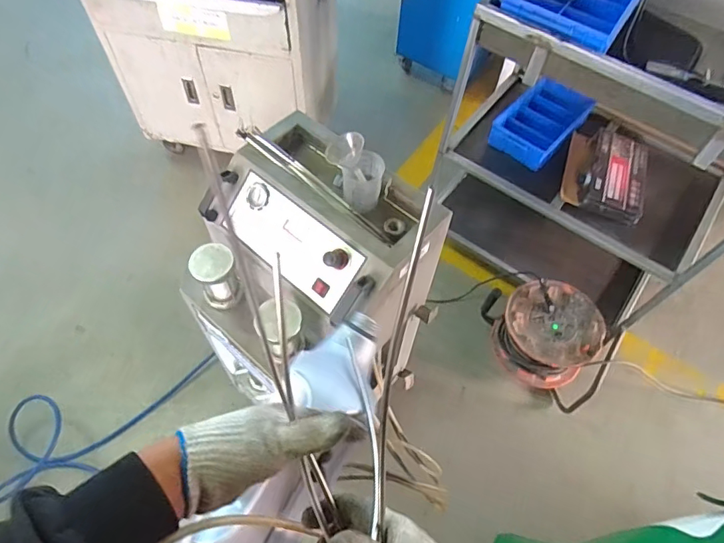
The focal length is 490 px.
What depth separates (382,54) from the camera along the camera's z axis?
2516 millimetres

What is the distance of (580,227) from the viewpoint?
1532 mm

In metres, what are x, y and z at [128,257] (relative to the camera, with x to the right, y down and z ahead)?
(-0.902, -0.053, 1.906)

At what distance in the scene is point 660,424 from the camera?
5.271 feet

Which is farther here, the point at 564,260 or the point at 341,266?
the point at 564,260

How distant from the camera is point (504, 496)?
5.135 feet

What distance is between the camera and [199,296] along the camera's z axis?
1034 millimetres

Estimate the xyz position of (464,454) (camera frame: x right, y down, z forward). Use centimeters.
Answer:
(33.6, 59.9, 160.8)

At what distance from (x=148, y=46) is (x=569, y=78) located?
138.9cm

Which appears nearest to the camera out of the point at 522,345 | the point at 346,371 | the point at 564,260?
the point at 346,371

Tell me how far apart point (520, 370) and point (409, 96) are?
164.8cm

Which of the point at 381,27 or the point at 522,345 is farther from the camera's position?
the point at 381,27

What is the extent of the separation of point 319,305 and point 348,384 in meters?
0.364

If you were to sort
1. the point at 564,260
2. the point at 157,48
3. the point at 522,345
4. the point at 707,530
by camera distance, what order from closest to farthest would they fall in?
the point at 707,530
the point at 522,345
the point at 157,48
the point at 564,260

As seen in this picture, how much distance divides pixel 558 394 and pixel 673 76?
987mm

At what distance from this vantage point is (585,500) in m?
1.516

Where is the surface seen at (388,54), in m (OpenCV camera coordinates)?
(0.134, -1.106, 2.515)

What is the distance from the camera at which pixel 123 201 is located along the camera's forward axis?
201.2 centimetres

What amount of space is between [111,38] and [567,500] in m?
2.151

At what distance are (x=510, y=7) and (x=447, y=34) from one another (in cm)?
137.6

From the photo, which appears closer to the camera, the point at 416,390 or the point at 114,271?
the point at 416,390

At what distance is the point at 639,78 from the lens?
1077 millimetres

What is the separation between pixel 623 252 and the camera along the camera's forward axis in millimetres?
1466
